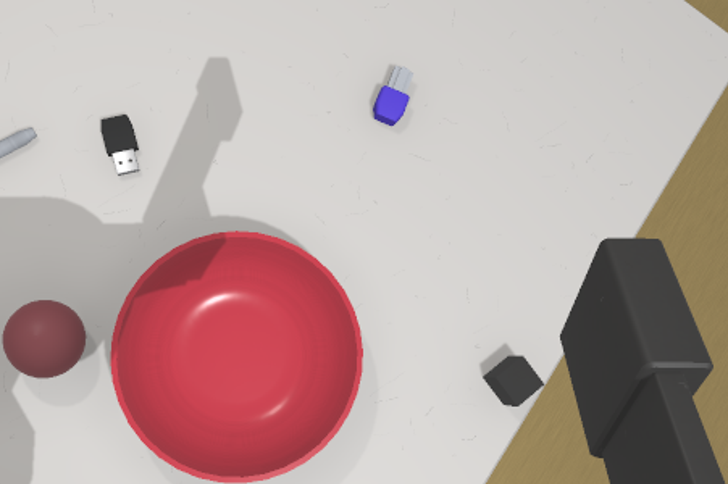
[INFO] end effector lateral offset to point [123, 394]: 0.086 m left
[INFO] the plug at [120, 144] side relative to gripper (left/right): Left
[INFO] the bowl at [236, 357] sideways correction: 0.035 m left
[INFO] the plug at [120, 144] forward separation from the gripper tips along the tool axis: 0.239 m
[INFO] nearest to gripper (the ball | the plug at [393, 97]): The ball
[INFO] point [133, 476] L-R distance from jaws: 0.088 m left
